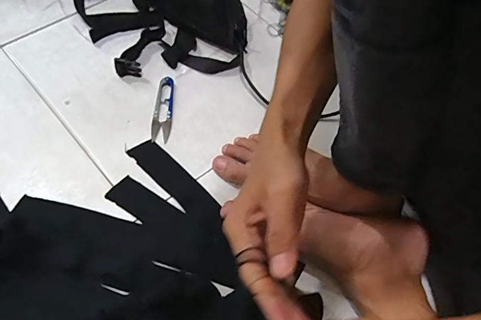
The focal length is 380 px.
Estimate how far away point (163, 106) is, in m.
0.570
